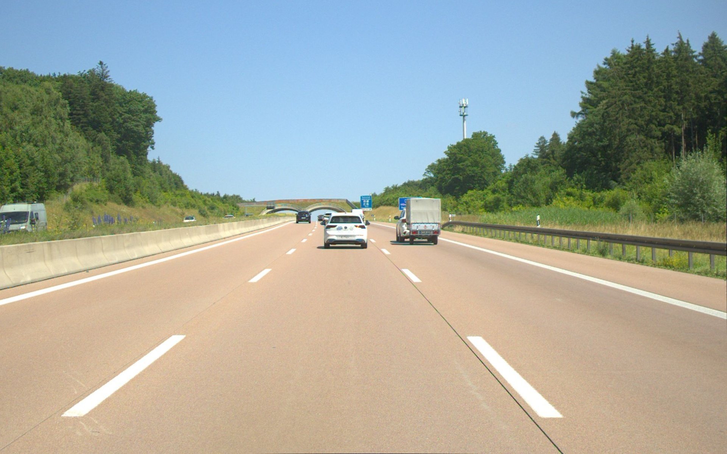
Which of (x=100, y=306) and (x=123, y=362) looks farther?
(x=100, y=306)

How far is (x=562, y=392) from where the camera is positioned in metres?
10.8

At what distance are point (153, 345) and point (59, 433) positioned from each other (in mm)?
5663

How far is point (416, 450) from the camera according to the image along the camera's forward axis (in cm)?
823

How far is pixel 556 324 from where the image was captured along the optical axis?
56.1 ft

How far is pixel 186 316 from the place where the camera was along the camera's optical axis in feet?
60.3

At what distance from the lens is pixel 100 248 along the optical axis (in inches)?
1345

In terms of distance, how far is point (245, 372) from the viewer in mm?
12151

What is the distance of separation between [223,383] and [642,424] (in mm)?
3828

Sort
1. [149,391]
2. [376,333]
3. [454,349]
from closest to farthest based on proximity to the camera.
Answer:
[149,391] < [454,349] < [376,333]

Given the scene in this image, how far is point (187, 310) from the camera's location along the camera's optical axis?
19.2m

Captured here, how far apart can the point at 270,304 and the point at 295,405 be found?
33.8 ft

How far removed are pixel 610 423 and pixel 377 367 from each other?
3.67 meters

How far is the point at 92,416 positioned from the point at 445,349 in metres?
5.44

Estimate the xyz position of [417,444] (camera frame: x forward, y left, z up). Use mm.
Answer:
(8423, -366, -1432)

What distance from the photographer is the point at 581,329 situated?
1646cm

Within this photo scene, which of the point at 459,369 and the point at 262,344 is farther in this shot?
the point at 262,344

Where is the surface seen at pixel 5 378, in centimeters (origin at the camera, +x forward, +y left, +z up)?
(1166, 319, -139)

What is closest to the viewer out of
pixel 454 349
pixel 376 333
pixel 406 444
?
pixel 406 444

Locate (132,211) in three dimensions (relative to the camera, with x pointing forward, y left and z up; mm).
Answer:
(47634, 8392, 409)

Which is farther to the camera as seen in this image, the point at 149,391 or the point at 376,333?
the point at 376,333

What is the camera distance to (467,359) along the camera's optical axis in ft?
43.3

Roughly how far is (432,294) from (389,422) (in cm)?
1391
